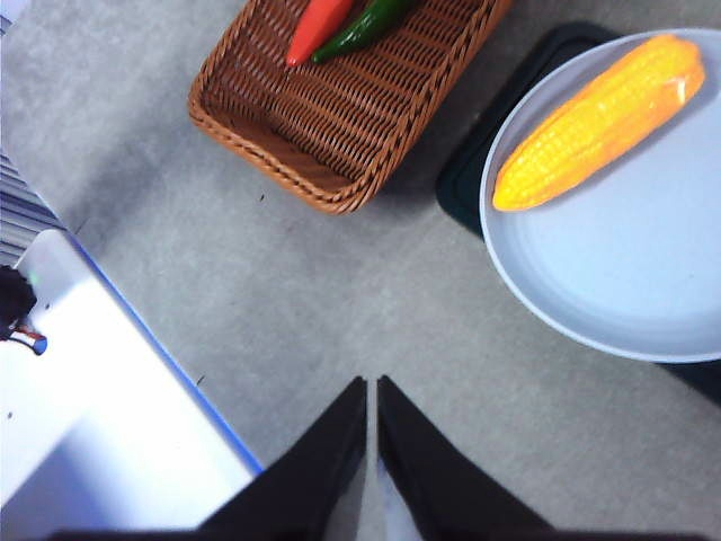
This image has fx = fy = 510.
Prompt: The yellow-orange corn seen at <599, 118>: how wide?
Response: 4.4 cm

